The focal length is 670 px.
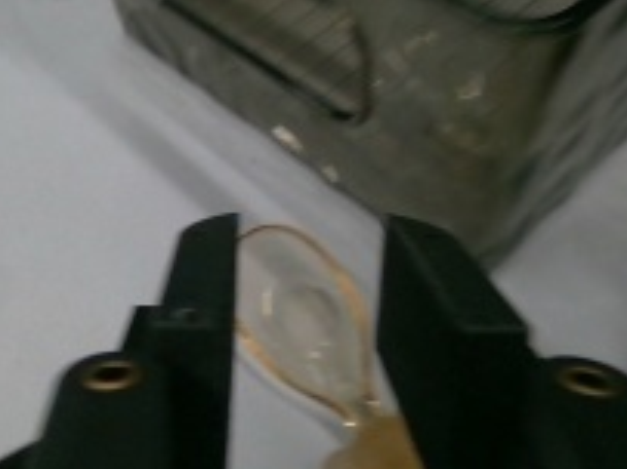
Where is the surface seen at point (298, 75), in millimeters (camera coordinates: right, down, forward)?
(-4, -38, 161)

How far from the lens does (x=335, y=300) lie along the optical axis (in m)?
0.164

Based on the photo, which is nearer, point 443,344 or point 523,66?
point 443,344

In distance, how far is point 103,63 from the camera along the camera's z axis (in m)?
0.218

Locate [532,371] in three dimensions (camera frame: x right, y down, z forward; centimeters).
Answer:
(2.2, 1.4, 7.2)

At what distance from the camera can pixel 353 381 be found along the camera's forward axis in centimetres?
15.3

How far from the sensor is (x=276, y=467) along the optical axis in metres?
0.143

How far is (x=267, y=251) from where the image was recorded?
17.3 centimetres

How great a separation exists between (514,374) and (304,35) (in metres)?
0.140

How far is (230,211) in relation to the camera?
0.593 ft

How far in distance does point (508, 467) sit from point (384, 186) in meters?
0.096

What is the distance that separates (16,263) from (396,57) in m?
0.115

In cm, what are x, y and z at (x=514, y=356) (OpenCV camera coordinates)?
(2.1, 1.3, 7.3)

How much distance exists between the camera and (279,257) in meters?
0.172

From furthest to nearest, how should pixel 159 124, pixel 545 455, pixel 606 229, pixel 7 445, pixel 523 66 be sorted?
pixel 159 124
pixel 606 229
pixel 7 445
pixel 523 66
pixel 545 455

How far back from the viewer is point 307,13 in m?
0.197

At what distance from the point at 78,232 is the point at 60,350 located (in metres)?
0.035

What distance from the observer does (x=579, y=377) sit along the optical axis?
0.072 meters

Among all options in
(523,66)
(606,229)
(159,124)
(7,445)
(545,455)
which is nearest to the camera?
(545,455)

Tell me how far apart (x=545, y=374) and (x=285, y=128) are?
0.399 feet

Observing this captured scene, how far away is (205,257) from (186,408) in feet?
0.074

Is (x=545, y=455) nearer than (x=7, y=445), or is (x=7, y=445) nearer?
(x=545, y=455)

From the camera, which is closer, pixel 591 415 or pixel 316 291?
pixel 591 415
